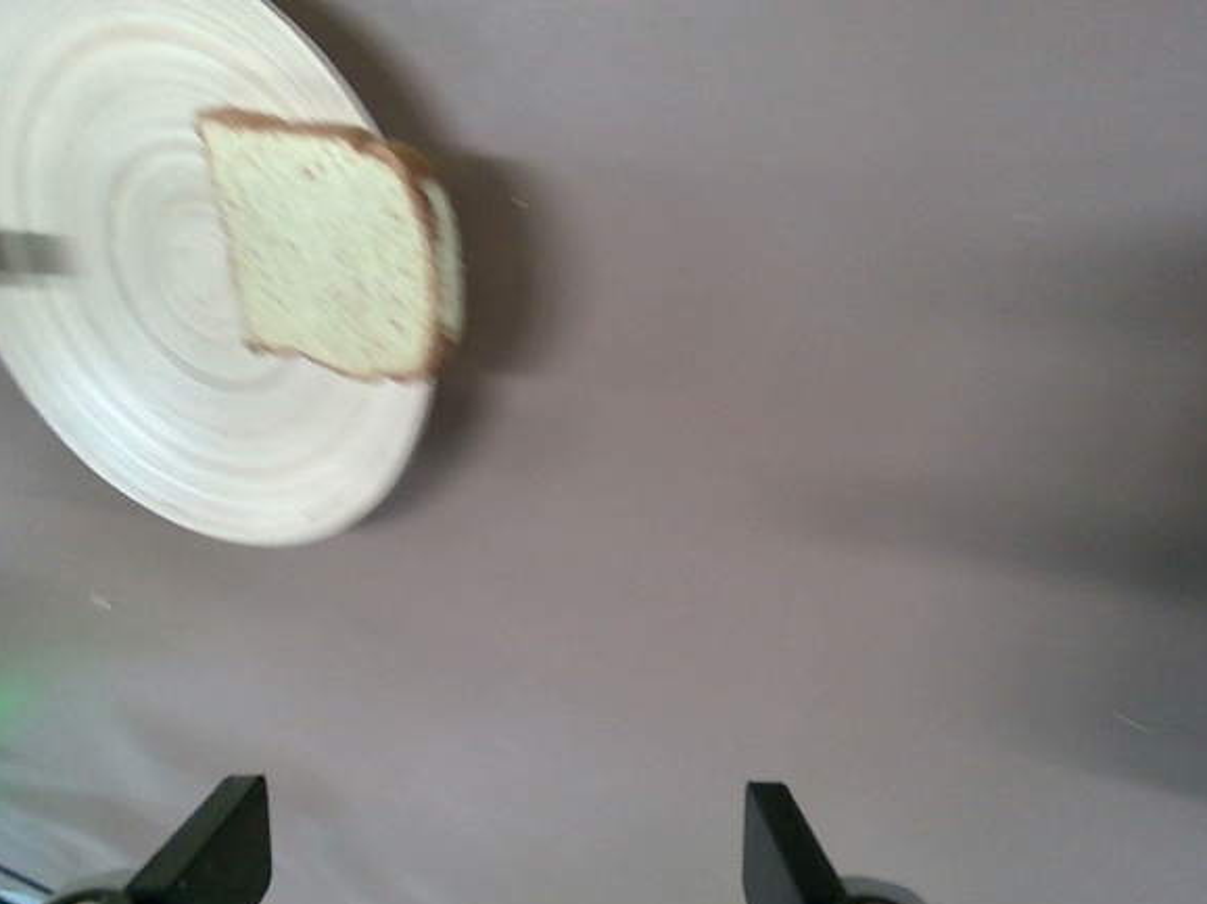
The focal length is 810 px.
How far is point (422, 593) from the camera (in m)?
0.496
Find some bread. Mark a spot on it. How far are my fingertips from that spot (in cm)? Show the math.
Where the fingertips would meet: pixel (513, 798), depth: about 16.4 cm
Bread: pixel (341, 230), depth: about 36.1 cm
Forward = object depth - fingertip depth = 36.1 - 16.4 = 19.7 cm
Right of the fingertips: about -9.0 cm
Down from the fingertips: about -18.3 cm
Distance = sqrt(forward^2 + right^2 + down^2) = sqrt(19.7^2 + (-9.0)^2 + (-18.3)^2) = 28.4 cm
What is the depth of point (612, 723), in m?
0.491
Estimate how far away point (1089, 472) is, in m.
0.339
